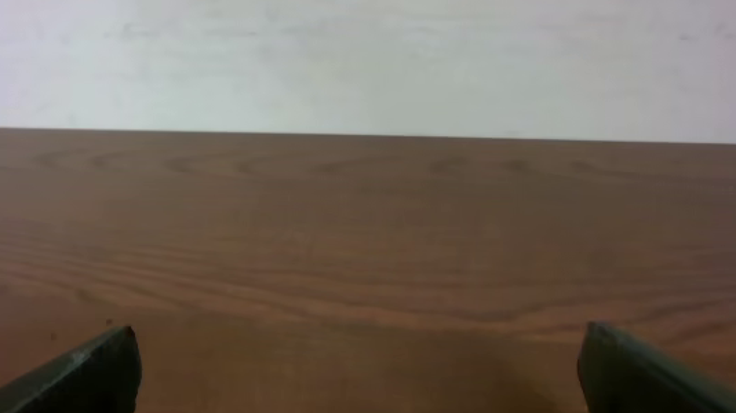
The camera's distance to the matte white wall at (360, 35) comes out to 55.9 cm.
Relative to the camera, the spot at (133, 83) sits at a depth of 63.4 cm.
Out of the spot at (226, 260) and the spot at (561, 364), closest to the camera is the spot at (561, 364).
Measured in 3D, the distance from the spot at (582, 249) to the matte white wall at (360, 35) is 36.1 cm.
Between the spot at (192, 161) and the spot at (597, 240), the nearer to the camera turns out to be the spot at (597, 240).
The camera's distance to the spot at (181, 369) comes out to 29.5 cm.
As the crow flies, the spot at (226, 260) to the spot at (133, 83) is 39.6 cm.
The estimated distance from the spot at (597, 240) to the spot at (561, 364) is 15.6 cm.
